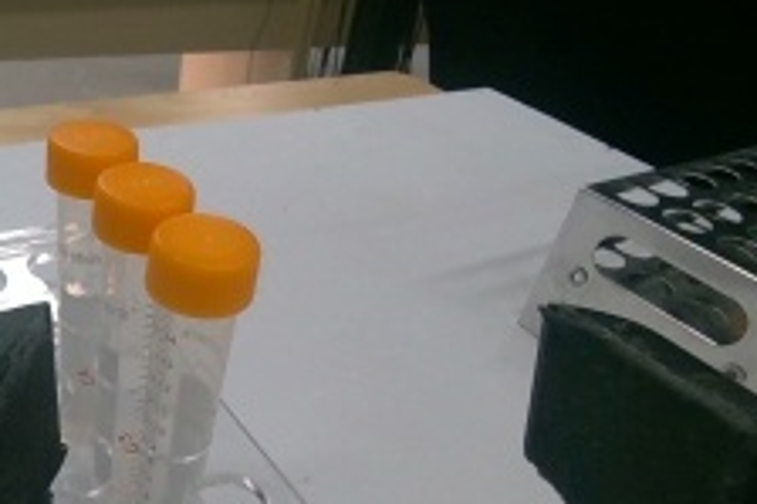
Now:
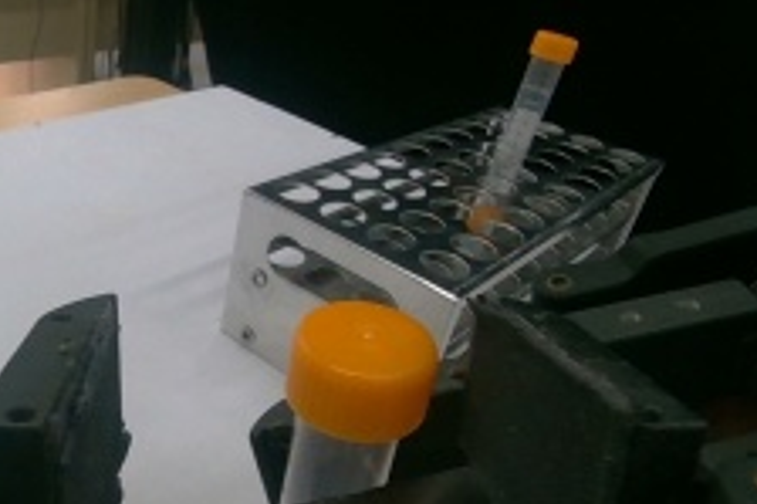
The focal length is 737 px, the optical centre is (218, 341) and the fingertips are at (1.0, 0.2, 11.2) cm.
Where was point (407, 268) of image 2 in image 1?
out of view
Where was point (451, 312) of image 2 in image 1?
out of view
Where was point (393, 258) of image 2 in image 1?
[750, 269]
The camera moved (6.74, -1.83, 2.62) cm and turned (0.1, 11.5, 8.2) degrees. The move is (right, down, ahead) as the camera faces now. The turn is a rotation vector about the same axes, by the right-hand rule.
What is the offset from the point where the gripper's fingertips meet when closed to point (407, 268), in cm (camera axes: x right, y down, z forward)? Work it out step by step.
Match in image 1: out of view, so can't triangulate
Estimated depth ≈ 26.9 cm
Right of the camera = (x − centre x) × depth / focal length = (407 − 218) × 26.9 / 737 = 6.9 cm
Down from the camera = (y − centre y) × depth / focal length = (268 − 341) × 26.9 / 737 = -2.7 cm
Offset = (right, down, depth) − fingertips = (6.9, -2.7, 26.9) − (1.0, 0.2, 11.2) = (5.9, -2.9, 15.7) cm
Between the fingers? no
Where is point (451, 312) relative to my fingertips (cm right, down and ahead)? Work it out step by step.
Match in image 1: out of view, so can't triangulate
Estimated depth ≈ 26.1 cm
Right of the camera = (x − centre x) × depth / focal length = (451 − 218) × 26.1 / 737 = 8.3 cm
Down from the camera = (y − centre y) × depth / focal length = (312 − 341) × 26.1 / 737 = -1.0 cm
Offset = (right, down, depth) − fingertips = (8.3, -1.0, 26.1) − (1.0, 0.2, 11.2) = (7.3, -1.2, 14.9) cm
Between the fingers? no
